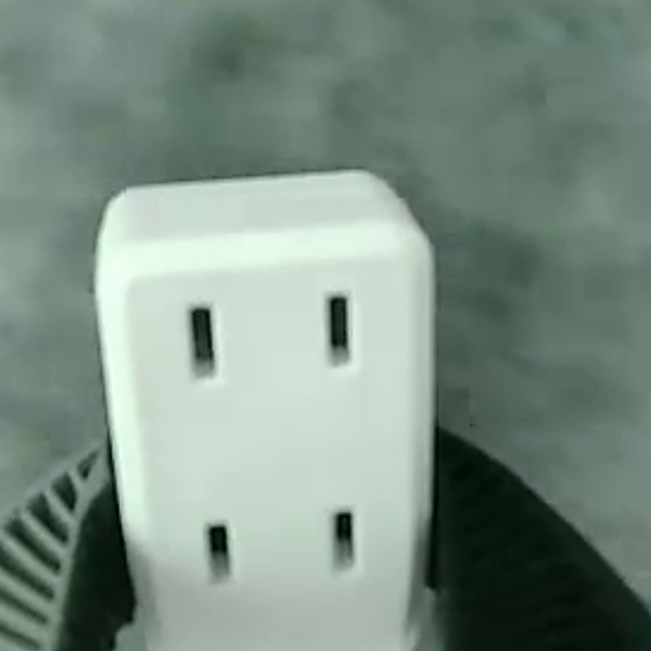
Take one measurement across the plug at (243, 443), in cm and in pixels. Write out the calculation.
Physical span ≈ 2.9 cm
Opposite edges: (112, 453), (431, 430)
Span in the image = √((431 − 112)² + (453 − 430)²) = 320 px
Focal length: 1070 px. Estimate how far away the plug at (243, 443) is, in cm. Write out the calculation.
Depth = focal length × physical span / span in the image = 1070 × 2.9 / 320 = 9.7 cm
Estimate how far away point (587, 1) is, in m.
0.115
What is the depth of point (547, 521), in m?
0.104
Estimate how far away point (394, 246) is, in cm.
9.2
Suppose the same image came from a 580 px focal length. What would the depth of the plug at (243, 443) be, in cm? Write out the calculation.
Depth = focal length × physical span / span in the image = 580 × 2.9 / 320 = 5.3 cm
